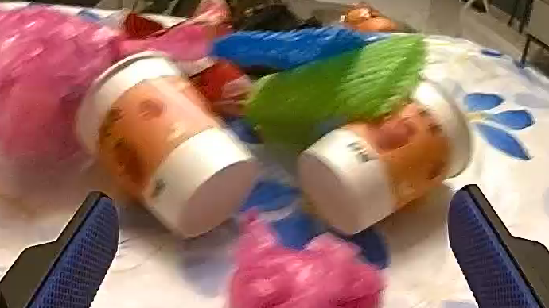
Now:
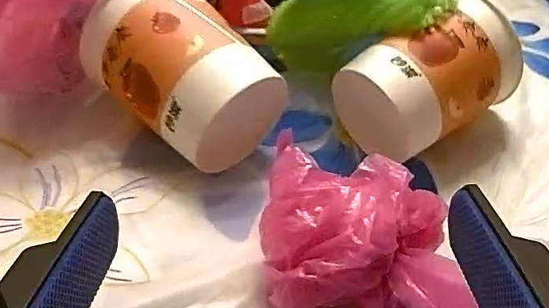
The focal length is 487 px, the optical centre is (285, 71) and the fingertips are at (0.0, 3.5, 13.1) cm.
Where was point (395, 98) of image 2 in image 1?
[350, 180]
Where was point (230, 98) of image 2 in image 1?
[206, 178]
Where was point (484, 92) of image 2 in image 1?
[435, 172]
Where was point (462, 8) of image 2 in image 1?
[418, 96]
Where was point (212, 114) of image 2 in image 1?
[191, 192]
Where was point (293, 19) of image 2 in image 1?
[268, 97]
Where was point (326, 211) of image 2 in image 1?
[282, 280]
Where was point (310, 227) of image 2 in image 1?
[268, 292]
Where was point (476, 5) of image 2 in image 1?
[431, 92]
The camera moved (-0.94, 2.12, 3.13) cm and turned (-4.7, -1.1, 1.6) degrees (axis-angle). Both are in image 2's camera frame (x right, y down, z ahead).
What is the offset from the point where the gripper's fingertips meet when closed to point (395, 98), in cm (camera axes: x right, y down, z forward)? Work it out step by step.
Same point in image 1: (350, 180)
Lens distortion: small
With the camera's turn undone = (350, 180) rotated by (4.7, 1.1, -1.6) degrees = (361, 137)
Shift in y = 137 - 98 = 39 px
Pixels from centre = 137 - 71 = 66 px
Depth = (focal length · move down - pixels from centre · move ahead) / shift = (487 · 2.12 - 66 · 3.13) / 39 = (1032.44 - 206.58) / 39 = 825.86 / 39 = 21.2 cm
Right of the camera = (x - centre x) · depth / focal length = (395 - 285) · 21.2 / 487 = 4.8 cm
Down from the camera = (y - centre y) · depth / focal length = (98 - 71) · 21.2 / 487 = 1.2 cm
Offset = (right, down, depth) - fingertips = (4.8, 1.2, 21.2) - (0.0, 3.5, 13.1) = (4.8, -2.3, 8.1) cm
Between the fingers? no
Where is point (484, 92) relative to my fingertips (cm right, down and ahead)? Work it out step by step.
Same point in image 1: (435, 172)
Lens distortion: too large to triangulate
Depth ≈ 22.1 cm
Right of the camera ≈ 9.6 cm
Down from the camera ≈ 1.0 cm
Offset = (right, down, depth) - fingertips = (9.6, 1.0, 22.1) - (0.0, 3.5, 13.1) = (9.6, -2.5, 9.0) cm
Between the fingers? no
